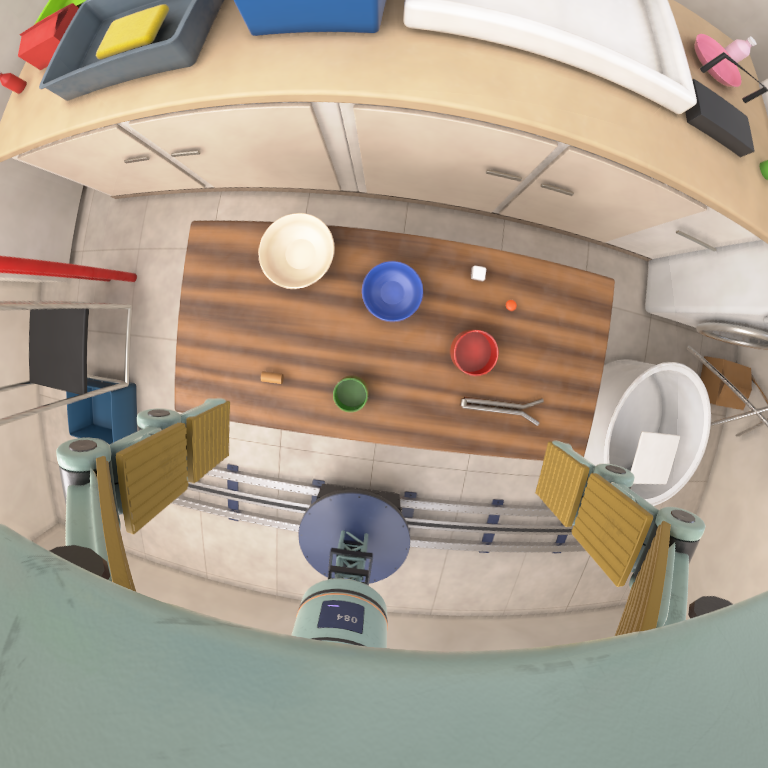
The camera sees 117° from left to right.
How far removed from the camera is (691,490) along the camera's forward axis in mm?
1769

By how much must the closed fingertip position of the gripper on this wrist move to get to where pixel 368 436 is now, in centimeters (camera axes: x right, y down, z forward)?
(-3.9, 8.8, 68.5)

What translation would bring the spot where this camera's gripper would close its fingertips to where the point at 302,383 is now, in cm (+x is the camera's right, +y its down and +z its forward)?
(-19.3, -3.7, 66.6)

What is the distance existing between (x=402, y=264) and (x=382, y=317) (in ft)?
0.400

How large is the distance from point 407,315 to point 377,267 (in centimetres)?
12.2

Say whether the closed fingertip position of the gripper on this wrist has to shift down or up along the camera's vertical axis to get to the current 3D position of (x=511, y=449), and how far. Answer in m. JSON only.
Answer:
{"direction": "down", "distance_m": 0.127}

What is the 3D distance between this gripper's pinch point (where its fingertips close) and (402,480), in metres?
1.609

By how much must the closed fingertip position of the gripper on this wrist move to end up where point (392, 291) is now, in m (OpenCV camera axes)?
(0.017, -0.243, 0.623)

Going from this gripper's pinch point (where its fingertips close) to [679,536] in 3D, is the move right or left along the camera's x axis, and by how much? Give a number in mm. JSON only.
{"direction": "right", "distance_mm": 100}

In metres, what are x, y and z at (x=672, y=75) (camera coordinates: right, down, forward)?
(0.802, -0.858, 0.558)

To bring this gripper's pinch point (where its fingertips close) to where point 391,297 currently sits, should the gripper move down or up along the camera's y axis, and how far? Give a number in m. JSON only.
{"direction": "up", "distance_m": 0.229}

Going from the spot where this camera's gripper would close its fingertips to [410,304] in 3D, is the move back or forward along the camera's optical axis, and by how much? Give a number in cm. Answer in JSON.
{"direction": "forward", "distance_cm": 61.7}

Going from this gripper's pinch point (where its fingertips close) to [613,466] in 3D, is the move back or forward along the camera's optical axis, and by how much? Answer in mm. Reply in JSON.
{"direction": "back", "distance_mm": 44}

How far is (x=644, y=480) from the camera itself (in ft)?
4.441

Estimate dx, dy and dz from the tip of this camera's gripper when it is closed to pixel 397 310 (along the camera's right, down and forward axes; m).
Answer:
(0.028, -0.199, 0.623)

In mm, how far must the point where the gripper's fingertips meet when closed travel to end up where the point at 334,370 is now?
674

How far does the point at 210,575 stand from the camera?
6.125 feet

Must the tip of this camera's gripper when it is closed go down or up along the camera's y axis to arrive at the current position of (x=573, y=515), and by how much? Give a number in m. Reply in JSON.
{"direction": "down", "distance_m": 0.028}

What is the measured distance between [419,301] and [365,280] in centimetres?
12.3

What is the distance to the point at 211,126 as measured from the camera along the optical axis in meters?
0.851
